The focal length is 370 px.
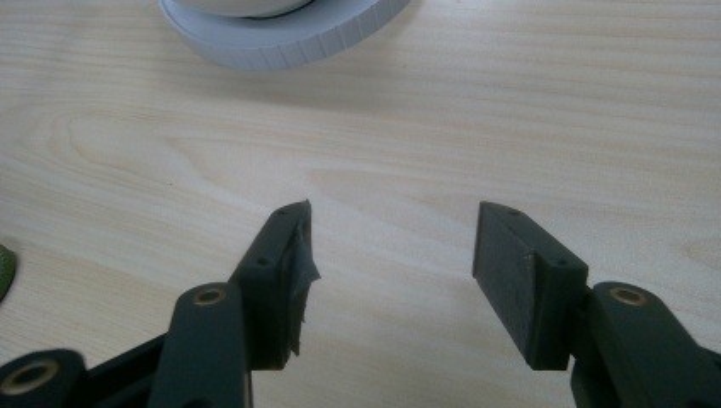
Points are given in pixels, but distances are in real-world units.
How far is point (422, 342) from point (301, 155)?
0.097 meters

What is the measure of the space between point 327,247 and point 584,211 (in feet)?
0.331

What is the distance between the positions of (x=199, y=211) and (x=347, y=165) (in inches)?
2.88

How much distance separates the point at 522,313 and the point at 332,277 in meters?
0.084

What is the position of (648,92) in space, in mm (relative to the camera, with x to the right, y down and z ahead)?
(119, -46, 151)

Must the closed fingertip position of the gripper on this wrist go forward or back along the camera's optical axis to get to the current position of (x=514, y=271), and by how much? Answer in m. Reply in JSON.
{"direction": "back", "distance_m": 0.029}

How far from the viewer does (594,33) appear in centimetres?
16.6

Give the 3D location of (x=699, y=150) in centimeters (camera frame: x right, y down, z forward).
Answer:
(12.8, -2.0, 13.9)

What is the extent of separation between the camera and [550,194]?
0.144 metres

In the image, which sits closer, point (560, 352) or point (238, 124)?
point (560, 352)

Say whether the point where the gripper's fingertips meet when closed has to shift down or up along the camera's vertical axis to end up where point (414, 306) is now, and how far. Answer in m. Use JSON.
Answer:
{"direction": "down", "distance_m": 0.032}

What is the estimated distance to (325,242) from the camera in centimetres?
15.6

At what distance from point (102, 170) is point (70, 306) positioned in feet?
0.231

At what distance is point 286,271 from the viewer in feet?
0.258

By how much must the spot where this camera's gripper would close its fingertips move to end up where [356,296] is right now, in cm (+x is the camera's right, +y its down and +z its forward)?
(-1.0, 3.0, 3.3)

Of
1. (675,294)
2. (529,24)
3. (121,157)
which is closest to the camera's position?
(675,294)

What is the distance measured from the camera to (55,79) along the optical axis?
0.762ft

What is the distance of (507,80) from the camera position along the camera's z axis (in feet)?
0.545

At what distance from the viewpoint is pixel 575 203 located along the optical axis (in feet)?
0.463

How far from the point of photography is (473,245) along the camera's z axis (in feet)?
0.469

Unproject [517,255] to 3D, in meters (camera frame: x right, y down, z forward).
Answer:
(0.035, 0.012, 0.082)

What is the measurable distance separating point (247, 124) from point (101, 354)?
12.1 cm

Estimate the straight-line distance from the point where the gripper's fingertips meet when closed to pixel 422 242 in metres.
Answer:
0.040

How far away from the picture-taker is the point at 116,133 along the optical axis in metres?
0.204

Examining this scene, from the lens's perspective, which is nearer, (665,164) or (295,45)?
(665,164)

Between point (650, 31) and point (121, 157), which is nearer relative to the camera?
point (650, 31)

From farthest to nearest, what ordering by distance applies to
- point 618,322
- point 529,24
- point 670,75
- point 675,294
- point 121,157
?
point 121,157 → point 529,24 → point 670,75 → point 675,294 → point 618,322
